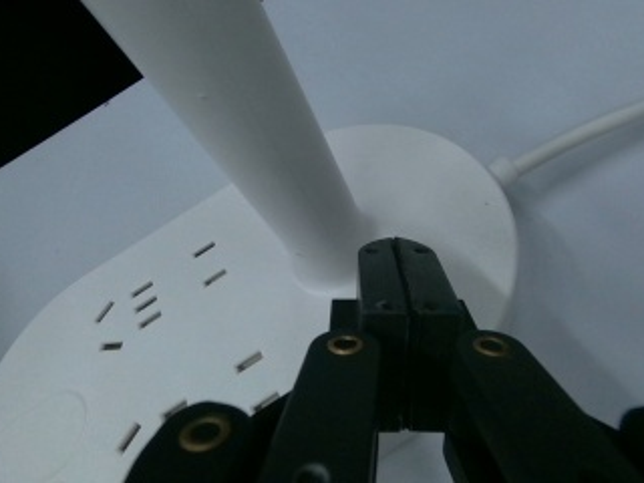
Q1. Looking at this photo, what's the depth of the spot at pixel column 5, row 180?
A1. 27.8 cm

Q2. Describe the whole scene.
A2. A white base with a rounded end, several small slots and a thick white post sits on a pale surface, with a white cable running off to the right. A dark gripper with its jaws closed reaches in from the bottom of the view. The top left corner is black.

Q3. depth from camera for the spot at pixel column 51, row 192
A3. 25.6 cm

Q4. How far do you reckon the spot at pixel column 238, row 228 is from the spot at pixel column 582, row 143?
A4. 13.0 cm

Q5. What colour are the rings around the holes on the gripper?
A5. The rings are a brassy gold colour.

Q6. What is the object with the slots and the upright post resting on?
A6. It is resting on a plain, pale bluish-grey surface.

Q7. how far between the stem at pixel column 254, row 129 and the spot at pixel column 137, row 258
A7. 9.9 cm

